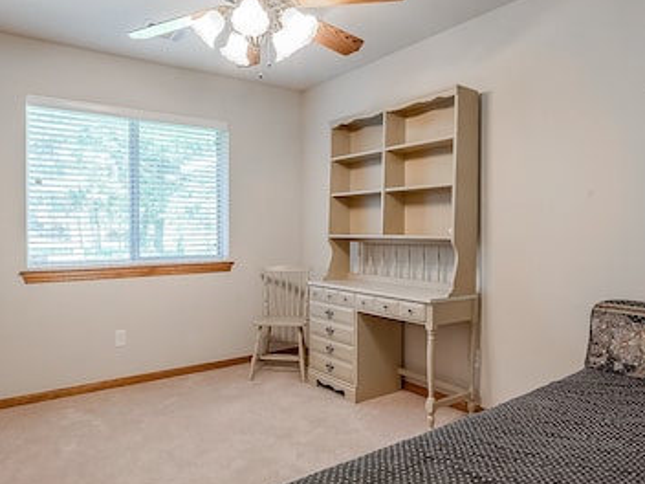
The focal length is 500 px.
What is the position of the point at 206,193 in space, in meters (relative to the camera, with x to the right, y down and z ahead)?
(-1.00, -0.42, 4.16)

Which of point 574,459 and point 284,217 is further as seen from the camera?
point 284,217

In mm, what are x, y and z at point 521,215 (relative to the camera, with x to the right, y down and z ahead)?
(1132, -171, 3021)

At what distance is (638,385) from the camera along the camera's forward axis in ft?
7.30

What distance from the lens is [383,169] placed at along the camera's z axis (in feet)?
11.7

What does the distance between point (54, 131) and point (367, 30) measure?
7.51 feet

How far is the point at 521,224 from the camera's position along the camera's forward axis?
119 inches

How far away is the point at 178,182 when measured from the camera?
13.0ft

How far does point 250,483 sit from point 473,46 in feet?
9.20

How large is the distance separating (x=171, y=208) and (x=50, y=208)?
2.98 feet

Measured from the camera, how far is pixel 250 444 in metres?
2.84

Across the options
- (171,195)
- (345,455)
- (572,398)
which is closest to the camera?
(572,398)

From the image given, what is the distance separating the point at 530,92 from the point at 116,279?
3034mm

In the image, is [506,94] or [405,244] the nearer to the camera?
[506,94]

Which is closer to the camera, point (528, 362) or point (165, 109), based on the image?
point (528, 362)

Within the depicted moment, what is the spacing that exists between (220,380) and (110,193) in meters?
1.65

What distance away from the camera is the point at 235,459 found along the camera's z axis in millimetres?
2670

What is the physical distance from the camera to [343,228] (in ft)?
13.6

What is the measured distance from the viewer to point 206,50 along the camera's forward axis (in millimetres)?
3459

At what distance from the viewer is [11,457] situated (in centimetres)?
259

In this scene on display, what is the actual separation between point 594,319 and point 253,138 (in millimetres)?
2896

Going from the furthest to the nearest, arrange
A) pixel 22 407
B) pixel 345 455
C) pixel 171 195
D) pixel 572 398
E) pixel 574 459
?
pixel 171 195 > pixel 22 407 > pixel 345 455 > pixel 572 398 > pixel 574 459

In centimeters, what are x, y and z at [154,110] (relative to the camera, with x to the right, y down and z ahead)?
(-132, -103, 375)
